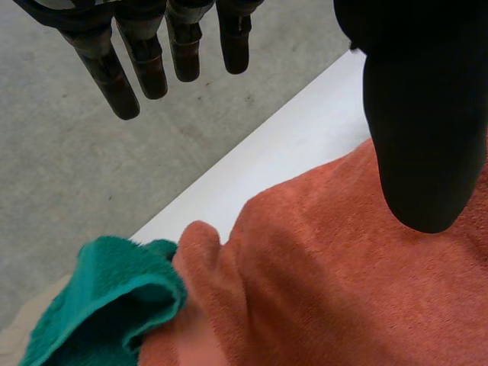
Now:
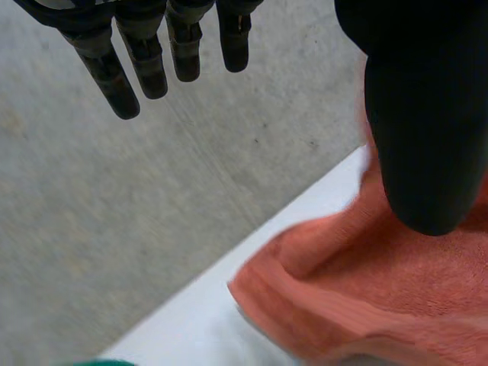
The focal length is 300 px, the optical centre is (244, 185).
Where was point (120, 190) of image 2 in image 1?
[83, 146]
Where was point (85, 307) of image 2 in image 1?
[66, 243]
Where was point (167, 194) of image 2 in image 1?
[125, 148]
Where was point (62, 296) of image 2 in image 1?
[46, 235]
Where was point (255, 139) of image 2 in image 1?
[199, 97]
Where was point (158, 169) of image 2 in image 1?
[115, 127]
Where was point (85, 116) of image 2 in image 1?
[42, 81]
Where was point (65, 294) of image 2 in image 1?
[47, 234]
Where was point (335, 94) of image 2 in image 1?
[269, 53]
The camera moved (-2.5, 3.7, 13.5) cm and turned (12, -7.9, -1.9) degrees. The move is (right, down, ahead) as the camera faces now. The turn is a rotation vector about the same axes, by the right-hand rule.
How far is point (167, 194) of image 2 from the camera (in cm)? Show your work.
Match in image 1: (125, 148)
Lens distortion: small
Without the rotation = (125, 148) rotated by (-12, 7.9, 1.9) degrees = (171, 208)
Shift in y = 208 - 194 = 14 px
Pixels from centre = 208 - 185 = 23 px
Depth = (focal length * move down - pixels from centre * move ahead) / shift = (300 * 3.7 - 23 * 13.5) / 14 = (1110 - 310.5) / 14 = 799.5 / 14 = 57.1 cm
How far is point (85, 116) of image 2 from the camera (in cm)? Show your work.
Match in image 1: (42, 81)
Lens distortion: small
Without the rotation = (42, 81) rotated by (-12, 7.9, 1.9) degrees = (107, 147)
Shift in y = 147 - 116 = 31 px
Pixels from centre = 147 - 185 = -38 px
Depth = (focal length * move down - pixels from centre * move ahead) / shift = (300 * 3.7 - (-38) * 13.5) / 31 = (1110 - (-513)) / 31 = 1623 / 31 = 52.4 cm
